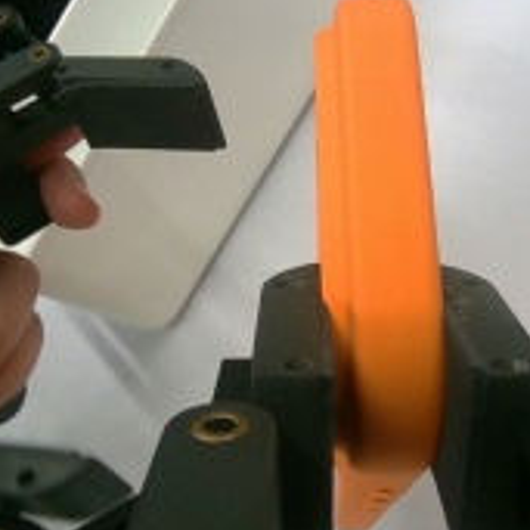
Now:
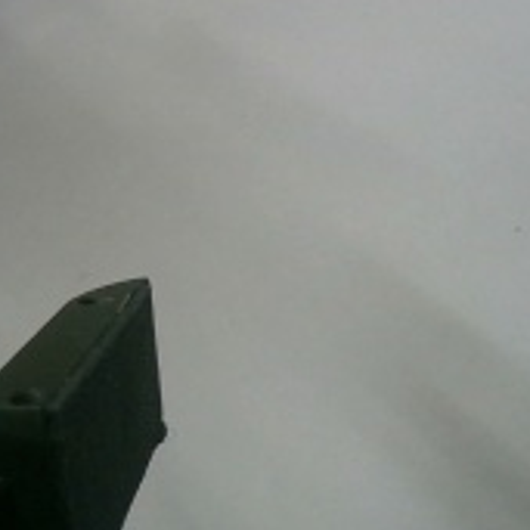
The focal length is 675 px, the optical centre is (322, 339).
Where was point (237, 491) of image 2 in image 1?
out of view
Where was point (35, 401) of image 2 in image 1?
on the gripper
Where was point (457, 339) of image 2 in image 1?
out of view
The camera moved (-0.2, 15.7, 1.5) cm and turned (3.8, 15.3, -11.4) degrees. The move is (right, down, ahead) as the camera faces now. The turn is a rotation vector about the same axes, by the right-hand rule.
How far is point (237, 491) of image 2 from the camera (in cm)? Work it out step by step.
Match in image 1: out of view, so can't triangulate
Estimated depth ≈ 15.7 cm
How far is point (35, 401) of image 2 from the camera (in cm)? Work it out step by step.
Match in image 1: it moves with the camera, so can't triangulate
Estimated depth ≈ 7.0 cm
